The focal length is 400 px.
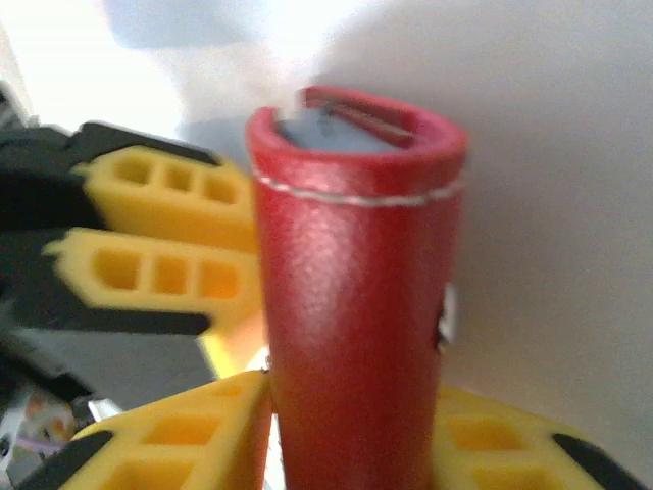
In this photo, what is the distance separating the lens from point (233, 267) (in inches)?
4.10

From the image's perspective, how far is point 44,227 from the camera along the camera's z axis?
109 mm

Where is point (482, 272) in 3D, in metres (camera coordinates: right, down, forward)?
(0.032, 0.005, 0.081)

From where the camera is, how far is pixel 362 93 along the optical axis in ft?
0.285

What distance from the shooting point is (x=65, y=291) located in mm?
84

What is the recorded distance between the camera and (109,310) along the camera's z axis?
3.34 inches

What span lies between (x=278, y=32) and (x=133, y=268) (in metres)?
0.069

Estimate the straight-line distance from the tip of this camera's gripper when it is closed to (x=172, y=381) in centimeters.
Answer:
4.2

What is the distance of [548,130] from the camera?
0.062 metres

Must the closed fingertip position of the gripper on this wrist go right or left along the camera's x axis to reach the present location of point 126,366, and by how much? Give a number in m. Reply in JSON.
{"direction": "left", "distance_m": 0.048}

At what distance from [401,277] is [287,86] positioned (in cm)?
7.8

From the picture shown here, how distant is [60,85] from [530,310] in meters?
0.376

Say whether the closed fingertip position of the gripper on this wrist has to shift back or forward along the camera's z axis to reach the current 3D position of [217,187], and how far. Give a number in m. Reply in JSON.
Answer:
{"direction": "forward", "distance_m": 0.030}

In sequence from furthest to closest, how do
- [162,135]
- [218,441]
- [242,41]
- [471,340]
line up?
[162,135] > [242,41] > [471,340] > [218,441]

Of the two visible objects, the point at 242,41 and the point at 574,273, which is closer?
the point at 574,273

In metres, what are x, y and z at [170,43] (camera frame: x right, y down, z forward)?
(-0.057, -0.075, 0.148)

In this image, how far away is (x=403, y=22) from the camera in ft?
0.244

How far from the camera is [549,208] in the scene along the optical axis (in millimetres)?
66

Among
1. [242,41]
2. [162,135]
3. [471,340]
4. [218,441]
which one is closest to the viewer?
[218,441]

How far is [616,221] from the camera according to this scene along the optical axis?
0.195ft

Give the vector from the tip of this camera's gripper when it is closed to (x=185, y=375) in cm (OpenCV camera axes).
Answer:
(-3.7, 0.0, 0.9)

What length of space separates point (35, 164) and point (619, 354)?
13.1 cm

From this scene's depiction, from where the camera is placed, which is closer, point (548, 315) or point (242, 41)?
point (548, 315)

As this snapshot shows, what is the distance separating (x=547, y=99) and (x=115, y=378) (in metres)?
0.108

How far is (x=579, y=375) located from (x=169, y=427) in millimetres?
73

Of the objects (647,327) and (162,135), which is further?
(162,135)

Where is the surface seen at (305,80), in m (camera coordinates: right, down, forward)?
(-0.005, -0.041, 0.100)
